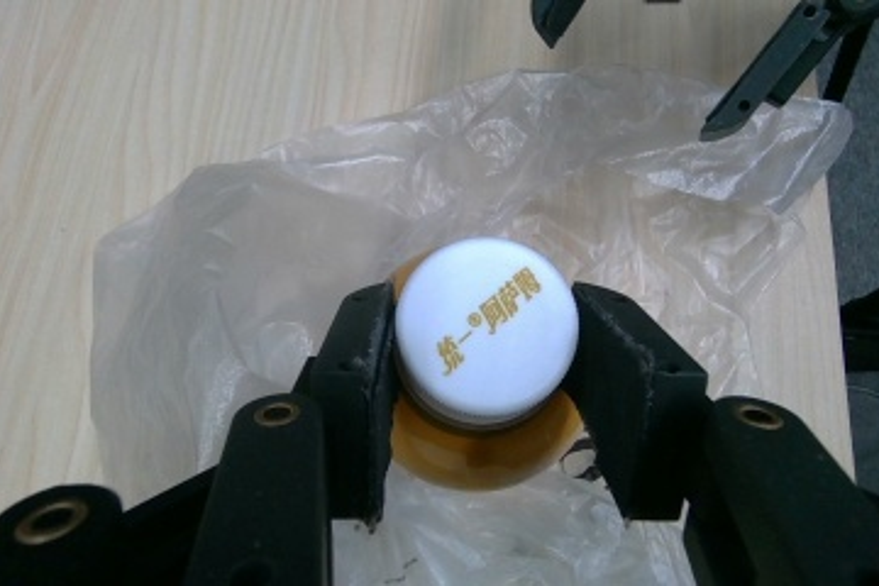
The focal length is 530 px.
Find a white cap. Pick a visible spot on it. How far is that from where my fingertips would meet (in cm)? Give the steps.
Where the fingertips would meet: pixel (482, 328), depth ≈ 11.4 cm
White cap: pixel (484, 313), depth ≈ 8.8 cm
Ahead = object depth - fingertip depth = 8.8 - 11.4 = -2.6 cm
Right of the fingertips ≈ -0.2 cm
Down from the fingertips ≈ -0.4 cm
Straight-line distance = √(ahead² + right² + down²) = √((-2.6)² + (-0.2)² + (-0.4)²) = 2.6 cm
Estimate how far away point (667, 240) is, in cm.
25.8
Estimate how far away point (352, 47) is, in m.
0.299
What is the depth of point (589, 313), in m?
0.093
